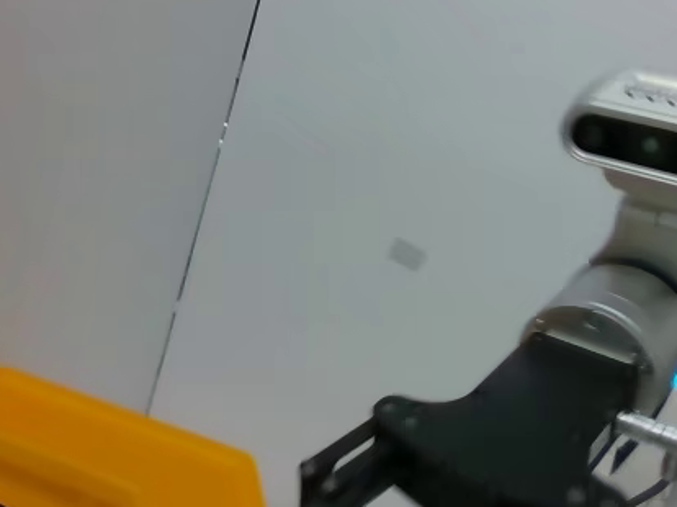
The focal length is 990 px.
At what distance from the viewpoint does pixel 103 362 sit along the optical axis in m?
0.826

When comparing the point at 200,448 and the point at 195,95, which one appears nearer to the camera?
the point at 200,448

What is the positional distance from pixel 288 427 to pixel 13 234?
0.336 meters

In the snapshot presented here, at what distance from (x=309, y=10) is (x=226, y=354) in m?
0.327

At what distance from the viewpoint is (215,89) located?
89.3 centimetres

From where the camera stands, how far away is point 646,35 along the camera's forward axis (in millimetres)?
858

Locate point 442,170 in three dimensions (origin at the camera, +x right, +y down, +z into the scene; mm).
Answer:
(91, -73, 883)

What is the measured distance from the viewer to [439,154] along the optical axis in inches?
34.83

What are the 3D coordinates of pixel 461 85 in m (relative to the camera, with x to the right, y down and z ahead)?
(0.108, -0.147, 0.885)

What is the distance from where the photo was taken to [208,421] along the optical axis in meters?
0.911

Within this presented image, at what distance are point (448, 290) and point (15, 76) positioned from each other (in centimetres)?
41.8

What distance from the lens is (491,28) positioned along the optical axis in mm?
884

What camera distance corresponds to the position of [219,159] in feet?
3.043

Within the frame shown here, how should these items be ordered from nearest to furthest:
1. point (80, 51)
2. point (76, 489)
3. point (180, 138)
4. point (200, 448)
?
point (76, 489), point (200, 448), point (80, 51), point (180, 138)

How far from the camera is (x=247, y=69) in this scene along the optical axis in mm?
928

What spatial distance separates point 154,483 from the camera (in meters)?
0.570

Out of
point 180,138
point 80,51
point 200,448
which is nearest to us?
point 200,448

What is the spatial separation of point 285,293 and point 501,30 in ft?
0.983

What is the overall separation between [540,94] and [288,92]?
0.223 meters

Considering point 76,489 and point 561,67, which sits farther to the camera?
point 561,67

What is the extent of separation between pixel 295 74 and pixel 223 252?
17.8cm

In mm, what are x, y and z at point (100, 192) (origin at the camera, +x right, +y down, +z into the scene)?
(-182, -47, 754)

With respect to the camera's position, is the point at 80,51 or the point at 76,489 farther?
the point at 80,51
